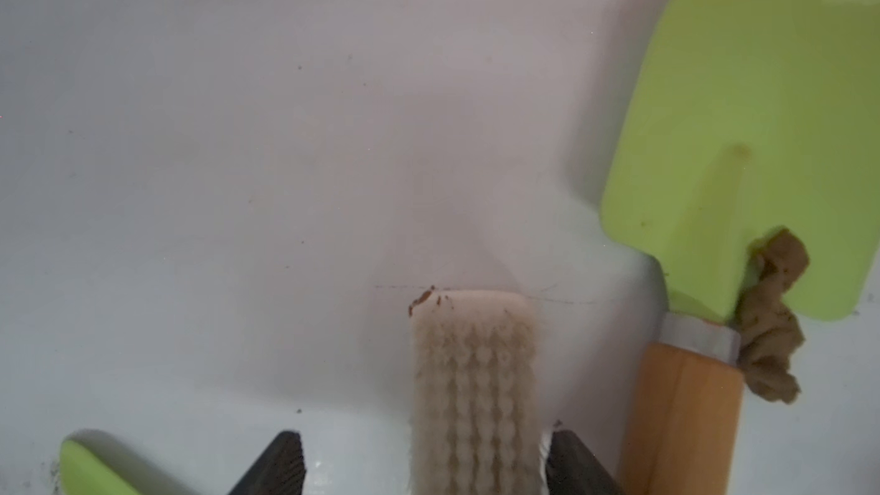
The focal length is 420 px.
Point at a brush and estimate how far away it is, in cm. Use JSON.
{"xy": [477, 428], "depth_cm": 10.0}
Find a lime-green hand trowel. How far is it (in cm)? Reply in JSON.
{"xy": [775, 119], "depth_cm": 10.5}
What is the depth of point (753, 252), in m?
0.106
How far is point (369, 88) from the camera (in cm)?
12.0
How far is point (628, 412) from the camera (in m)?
0.116
